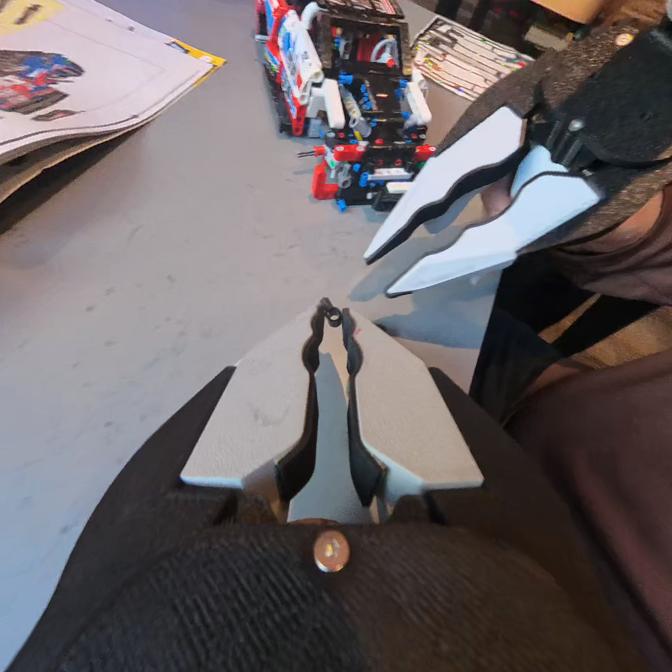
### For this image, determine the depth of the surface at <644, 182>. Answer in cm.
13.3 centimeters

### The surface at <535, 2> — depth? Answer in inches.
17.5 inches

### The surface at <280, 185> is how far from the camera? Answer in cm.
23.5 centimeters

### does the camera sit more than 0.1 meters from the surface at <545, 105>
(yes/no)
yes

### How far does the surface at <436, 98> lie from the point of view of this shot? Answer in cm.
34.2 centimeters

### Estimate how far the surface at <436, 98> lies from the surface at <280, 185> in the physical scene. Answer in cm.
24.0 centimeters

